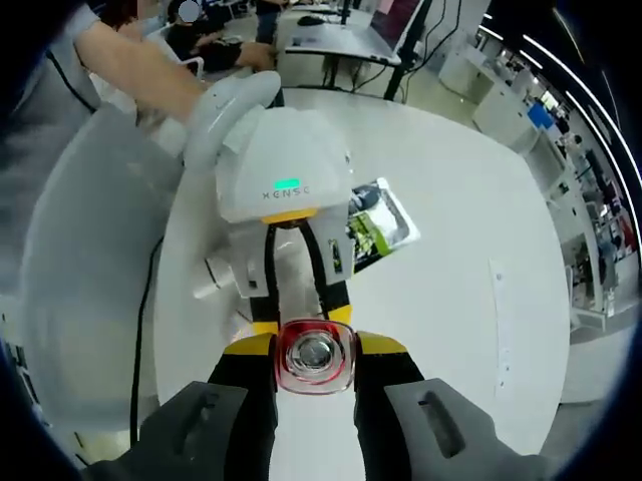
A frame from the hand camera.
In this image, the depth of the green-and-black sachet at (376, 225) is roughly 30.8 centimetres.
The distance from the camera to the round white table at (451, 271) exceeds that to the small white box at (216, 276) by 7.1 centimetres.
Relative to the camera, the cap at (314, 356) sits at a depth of 9.3 centimetres.
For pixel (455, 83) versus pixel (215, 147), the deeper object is pixel (455, 83).
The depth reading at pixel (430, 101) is 187.6 centimetres.
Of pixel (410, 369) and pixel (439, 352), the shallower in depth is pixel (410, 369).
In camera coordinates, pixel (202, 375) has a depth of 20.5 centimetres.
